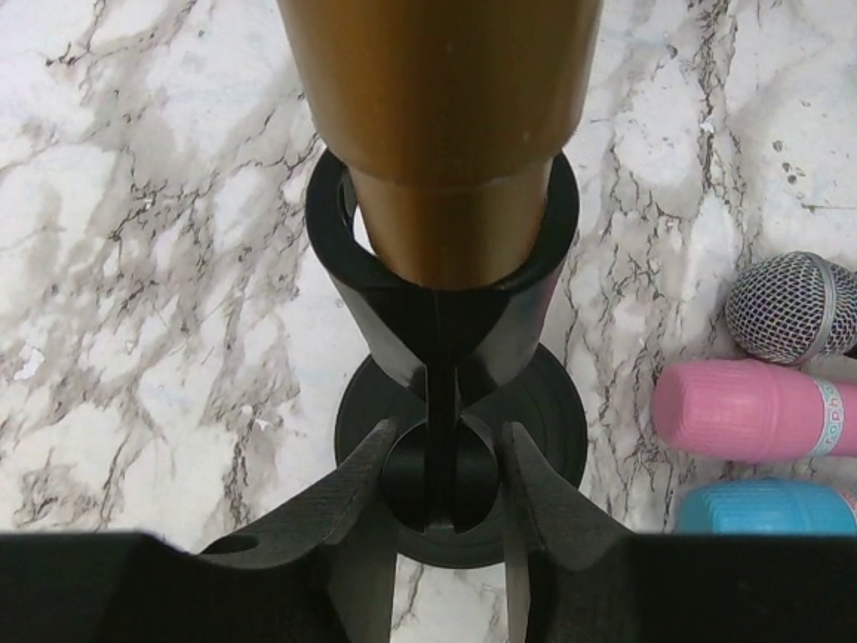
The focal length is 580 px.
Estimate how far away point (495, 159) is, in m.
0.073
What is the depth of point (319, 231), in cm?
9.9
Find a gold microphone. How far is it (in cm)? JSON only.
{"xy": [447, 102], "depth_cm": 6.6}
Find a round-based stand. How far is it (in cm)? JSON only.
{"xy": [541, 400], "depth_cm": 26.2}
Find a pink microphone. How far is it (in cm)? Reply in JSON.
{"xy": [743, 411], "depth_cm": 23.5}
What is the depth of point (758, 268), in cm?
25.1
